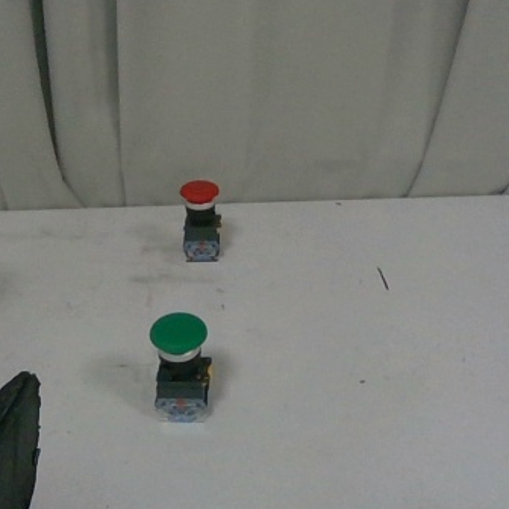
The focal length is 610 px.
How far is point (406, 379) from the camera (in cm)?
46.5
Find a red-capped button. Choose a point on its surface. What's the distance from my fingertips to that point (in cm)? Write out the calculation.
Where the fingertips would meet: pixel (260, 374), depth ≈ 10.0 cm
Red-capped button: pixel (197, 193), depth ≈ 57.5 cm
Ahead = object depth - fingertip depth = 57.5 - 10.0 = 47.5 cm
Right of the fingertips ≈ -2.3 cm
Down from the fingertips ≈ -6.6 cm
Distance = sqrt(ahead^2 + right^2 + down^2) = sqrt(47.5^2 + (-2.3)^2 + (-6.6)^2) = 48.0 cm
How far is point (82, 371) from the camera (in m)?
0.479
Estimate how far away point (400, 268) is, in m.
0.590
